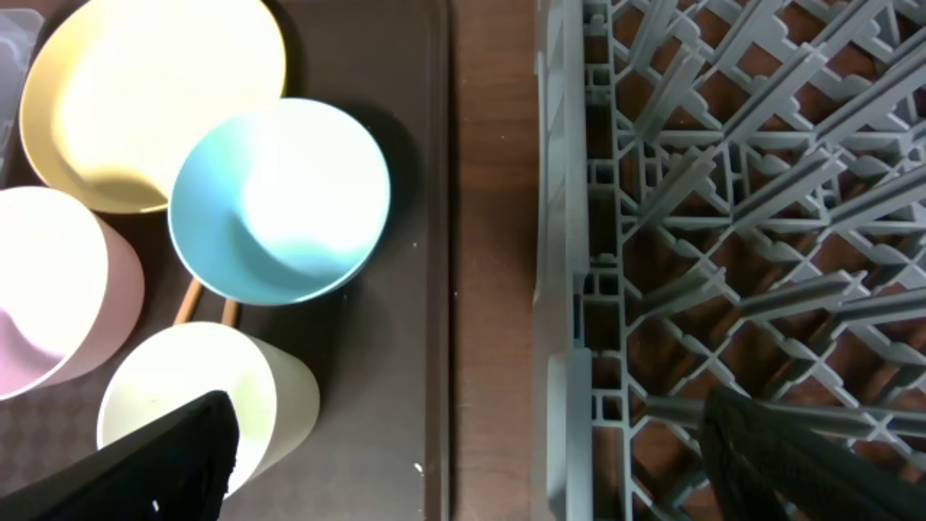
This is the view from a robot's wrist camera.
Input: Is the blue bowl near [278, 207]'s pixel x-coordinate greater than half the image width?
Output: no
Input: Suppose the arm on whichever side of the frame is closer handles the pinkish-white bowl near [73, 280]. Is that the right-side arm?
Output: no
Input: If a pan meant to centre the blue bowl near [278, 207] went the wrong way, which edge of the view would the blue bowl near [278, 207] drift toward, left or right?
Output: left
Input: A person stands in front of the camera, facing it. Which of their hands, right or left, is farther from the yellow plate near [152, 67]?
Output: left
